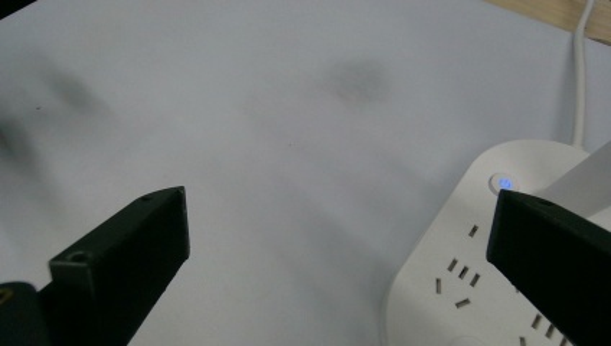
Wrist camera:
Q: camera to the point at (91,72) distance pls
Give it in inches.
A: 12.9 in.
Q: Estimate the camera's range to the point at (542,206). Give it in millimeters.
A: 77 mm.
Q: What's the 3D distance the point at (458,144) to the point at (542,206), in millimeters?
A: 172 mm.
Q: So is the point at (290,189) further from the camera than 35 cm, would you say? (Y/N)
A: N.
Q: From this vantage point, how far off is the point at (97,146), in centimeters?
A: 27.9 cm.
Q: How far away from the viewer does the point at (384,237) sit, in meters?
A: 0.210 m.
